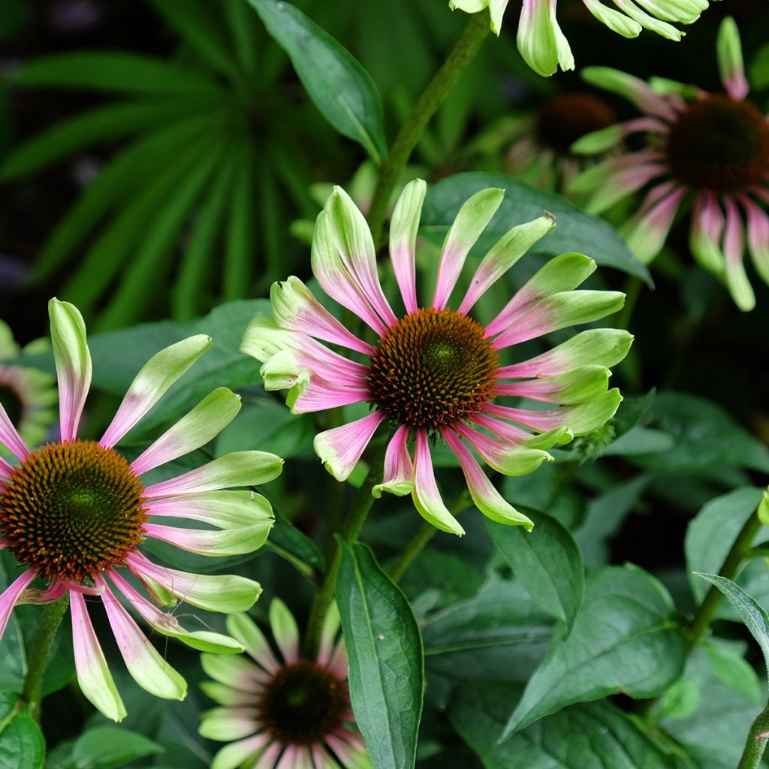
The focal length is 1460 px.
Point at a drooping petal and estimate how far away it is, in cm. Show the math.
Location: (69, 364)
Opposite edges: (66, 301), (73, 438)
Span in pixels = √((73 - 66)² + (438 - 301)²) = 137 px
True span ≈ 3.2 cm
Depth = focal length · true span / span in pixels = 1460 · 3.2 / 137 = 34.1 cm
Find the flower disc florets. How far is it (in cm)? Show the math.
Location: (433, 369)
Opposite edges: (372, 392), (493, 348)
Span in pixels = √((493 - 372)² + (392 - 348)²) = 129 px
True span ≈ 3.1 cm
Depth = focal length · true span / span in pixels = 1460 · 3.1 / 129 = 35.1 cm
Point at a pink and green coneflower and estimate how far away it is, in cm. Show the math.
Location: (441, 355)
Opposite edges: (256, 318), (619, 395)
Span in pixels = √((619 - 256)² + (395 - 318)²) = 371 px
True span ≈ 8.9 cm
Depth = focal length · true span / span in pixels = 1460 · 8.9 / 371 = 35.0 cm
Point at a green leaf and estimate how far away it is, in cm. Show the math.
Location: (526, 211)
Opposite edges: (429, 192), (646, 268)
Span in pixels = √((646 - 429)² + (268 - 192)²) = 230 px
True span ≈ 6.1 cm
Depth = focal length · true span / span in pixels = 1460 · 6.1 / 230 = 38.7 cm
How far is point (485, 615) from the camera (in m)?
0.42
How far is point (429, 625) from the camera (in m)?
0.43
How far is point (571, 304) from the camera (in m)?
0.35
